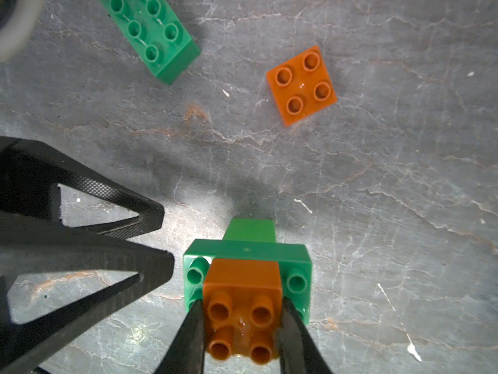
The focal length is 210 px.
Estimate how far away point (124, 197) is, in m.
0.129
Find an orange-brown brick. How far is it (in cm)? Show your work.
Pixel: (242, 285)
Edges: (204, 309), (281, 313)
Size in pixels = sqrt((281 - 204)^2 + (313 - 309)^2) = 77 px
Physical size: about 3.0 cm
Depth = focal length * physical size / size in pixels = 210 * 3.0 / 77 = 8.2 cm
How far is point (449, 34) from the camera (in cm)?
12.6
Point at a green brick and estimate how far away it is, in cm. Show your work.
Pixel: (145, 17)
Edges: (130, 43), (174, 12)
Size in pixels = sqrt((174 - 130)^2 + (43 - 12)^2) = 54 px
Physical size: about 3.2 cm
Depth = focal length * physical size / size in pixels = 210 * 3.2 / 54 = 12.4 cm
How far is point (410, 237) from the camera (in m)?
0.148
